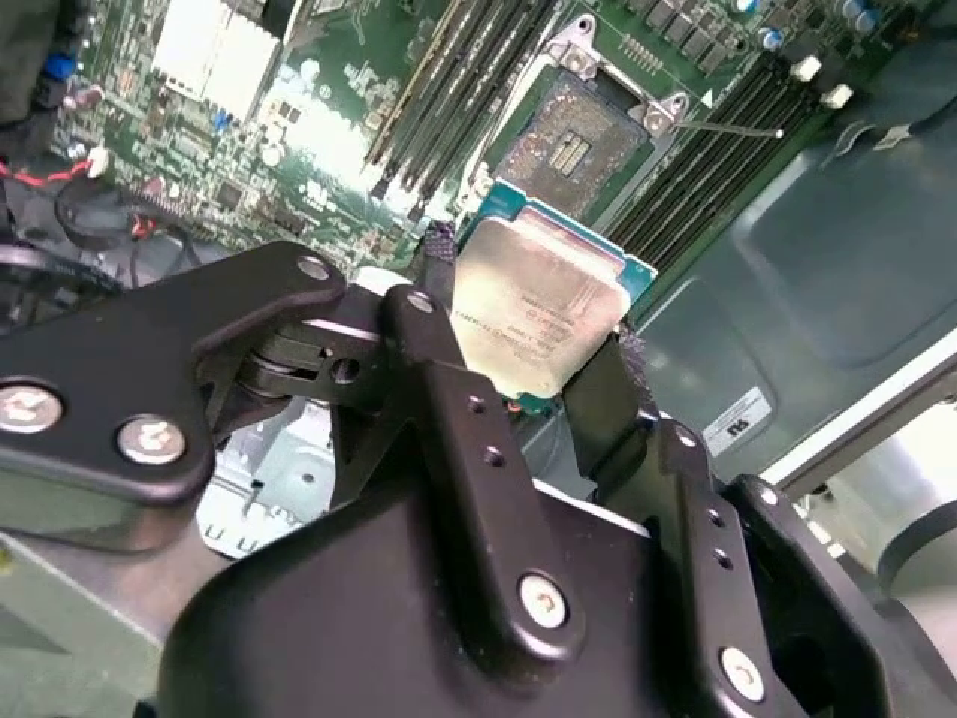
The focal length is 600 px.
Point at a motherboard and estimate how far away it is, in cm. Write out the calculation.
Pixel: (331, 126)
Edge pixels: (57, 136), (811, 136)
Size in pixels = 811 - 57 = 754 px
Physical size ≈ 36.4 cm
Distance from the camera = focal length · physical size / size in pixels = 600 · 36.4 / 754 = 29.0 cm
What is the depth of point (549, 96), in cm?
26.9
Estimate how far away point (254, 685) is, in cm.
4.9
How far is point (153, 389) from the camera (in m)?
0.066
